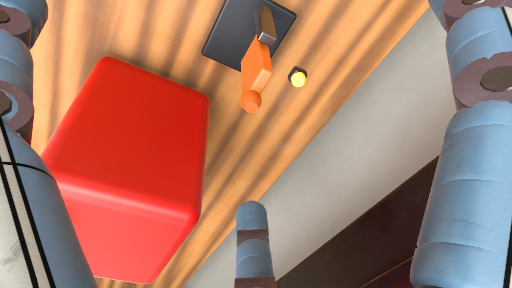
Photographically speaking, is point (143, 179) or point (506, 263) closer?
point (506, 263)

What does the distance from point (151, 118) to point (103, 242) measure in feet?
0.588

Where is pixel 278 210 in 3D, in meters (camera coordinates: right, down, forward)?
(0.063, 0.186, 0.894)

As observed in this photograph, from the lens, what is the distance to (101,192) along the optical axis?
0.359m

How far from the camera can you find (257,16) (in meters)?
0.447

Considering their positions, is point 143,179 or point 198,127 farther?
point 198,127

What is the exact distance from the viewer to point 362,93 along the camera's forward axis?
726 mm

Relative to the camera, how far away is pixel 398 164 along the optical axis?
56.8cm

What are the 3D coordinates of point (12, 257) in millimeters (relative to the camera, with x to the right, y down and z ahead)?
(-37, 17, 49)

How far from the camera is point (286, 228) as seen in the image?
0.827 metres

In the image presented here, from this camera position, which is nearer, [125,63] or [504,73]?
[504,73]

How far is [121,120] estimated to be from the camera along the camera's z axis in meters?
0.438

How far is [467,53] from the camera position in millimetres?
77

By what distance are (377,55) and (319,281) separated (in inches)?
15.39

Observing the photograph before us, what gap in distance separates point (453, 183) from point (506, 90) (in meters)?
0.023

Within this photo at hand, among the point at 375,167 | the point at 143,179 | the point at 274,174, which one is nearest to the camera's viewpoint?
the point at 143,179

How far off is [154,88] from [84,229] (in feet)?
0.776

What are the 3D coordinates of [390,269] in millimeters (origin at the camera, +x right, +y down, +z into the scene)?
(162, 151, 385)

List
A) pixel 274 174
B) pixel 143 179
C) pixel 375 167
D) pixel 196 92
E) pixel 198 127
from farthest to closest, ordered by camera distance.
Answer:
pixel 274 174, pixel 375 167, pixel 196 92, pixel 198 127, pixel 143 179

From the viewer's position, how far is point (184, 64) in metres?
0.554

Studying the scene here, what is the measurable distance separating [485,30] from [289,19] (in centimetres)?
45.1

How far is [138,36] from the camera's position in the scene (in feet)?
1.692

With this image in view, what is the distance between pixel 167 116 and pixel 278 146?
0.940ft
